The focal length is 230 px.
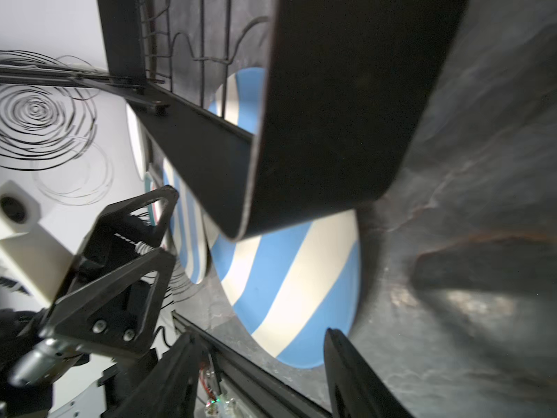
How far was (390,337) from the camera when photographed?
11.3 cm

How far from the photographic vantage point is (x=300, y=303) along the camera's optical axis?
0.513ft

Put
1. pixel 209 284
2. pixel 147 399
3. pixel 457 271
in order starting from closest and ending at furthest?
pixel 147 399
pixel 457 271
pixel 209 284

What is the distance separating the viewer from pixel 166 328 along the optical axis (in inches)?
27.24

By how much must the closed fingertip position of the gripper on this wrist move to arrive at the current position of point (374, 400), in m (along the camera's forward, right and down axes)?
(-0.032, 0.033, -0.005)

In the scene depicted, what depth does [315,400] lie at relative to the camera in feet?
0.557

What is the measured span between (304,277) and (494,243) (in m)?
0.092

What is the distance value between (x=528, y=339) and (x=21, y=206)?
0.911 ft

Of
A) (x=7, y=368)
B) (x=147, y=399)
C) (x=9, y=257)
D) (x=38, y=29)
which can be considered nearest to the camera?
(x=147, y=399)

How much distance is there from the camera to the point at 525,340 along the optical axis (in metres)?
0.077

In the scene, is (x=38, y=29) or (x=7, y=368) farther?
(x=38, y=29)

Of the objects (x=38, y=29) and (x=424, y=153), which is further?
(x=38, y=29)

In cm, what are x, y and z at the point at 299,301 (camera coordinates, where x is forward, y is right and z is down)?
(15.7, 1.3, 5.7)

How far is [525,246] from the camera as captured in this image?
0.073m

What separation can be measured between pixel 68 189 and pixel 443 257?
0.855m

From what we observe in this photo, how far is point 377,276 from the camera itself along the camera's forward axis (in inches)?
4.41

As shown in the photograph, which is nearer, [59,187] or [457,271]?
[457,271]

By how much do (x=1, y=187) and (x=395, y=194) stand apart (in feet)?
0.801

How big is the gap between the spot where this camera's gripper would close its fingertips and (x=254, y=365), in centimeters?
18.7

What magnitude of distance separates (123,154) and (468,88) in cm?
86.4

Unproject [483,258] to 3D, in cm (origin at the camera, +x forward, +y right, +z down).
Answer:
(8.1, 6.5, 1.5)

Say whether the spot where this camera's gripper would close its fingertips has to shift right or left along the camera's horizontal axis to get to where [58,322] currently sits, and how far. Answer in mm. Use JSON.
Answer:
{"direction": "left", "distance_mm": 125}

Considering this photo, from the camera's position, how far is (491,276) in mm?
80

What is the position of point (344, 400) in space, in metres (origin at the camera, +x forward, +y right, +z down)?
(0.078, 0.021, 0.058)

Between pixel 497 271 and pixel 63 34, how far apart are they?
94.1 centimetres

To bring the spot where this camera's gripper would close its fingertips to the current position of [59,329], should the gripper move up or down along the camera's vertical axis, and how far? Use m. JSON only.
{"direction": "down", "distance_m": 0.018}

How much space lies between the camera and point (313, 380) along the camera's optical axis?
16.8cm
